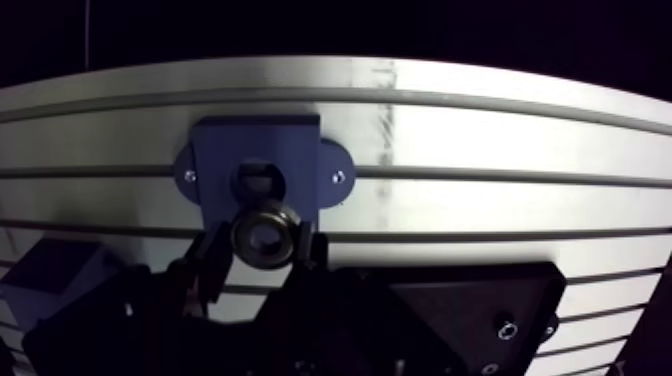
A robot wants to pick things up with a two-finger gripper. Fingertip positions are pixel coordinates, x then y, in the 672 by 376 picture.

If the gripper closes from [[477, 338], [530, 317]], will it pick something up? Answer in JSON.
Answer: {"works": true}

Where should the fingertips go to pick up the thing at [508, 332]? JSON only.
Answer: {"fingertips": [[484, 335], [523, 312]]}

